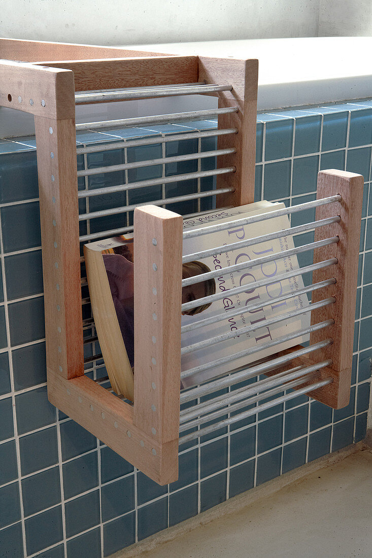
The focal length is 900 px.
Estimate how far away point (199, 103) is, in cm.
105.2
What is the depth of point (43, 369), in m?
0.982
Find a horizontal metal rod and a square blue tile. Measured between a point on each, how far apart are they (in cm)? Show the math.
Horizontal metal rod: pixel (157, 118), depth ≈ 91.4 cm
Square blue tile: pixel (33, 410), depth ≈ 98.5 cm
Difference across the image ≈ 33.7 cm
Depth difference = 98.5 - 91.4 = 7.1 cm
Distance = √(difference across the image² + depth difference²) = √(33.7² + 7.1²) = 34.4 cm
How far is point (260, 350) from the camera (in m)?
0.955
